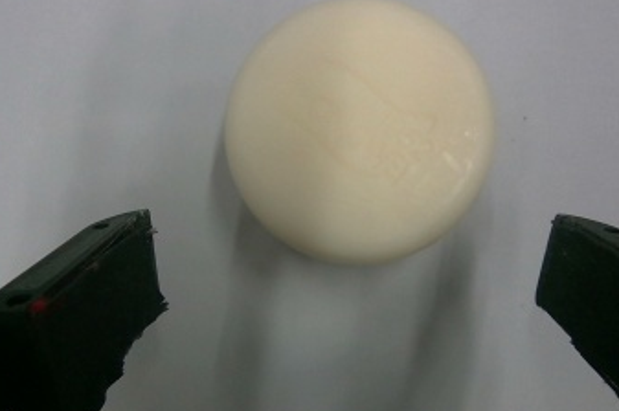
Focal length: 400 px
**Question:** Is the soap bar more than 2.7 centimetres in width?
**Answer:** Yes

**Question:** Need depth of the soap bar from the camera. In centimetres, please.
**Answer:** Around 9.2 centimetres

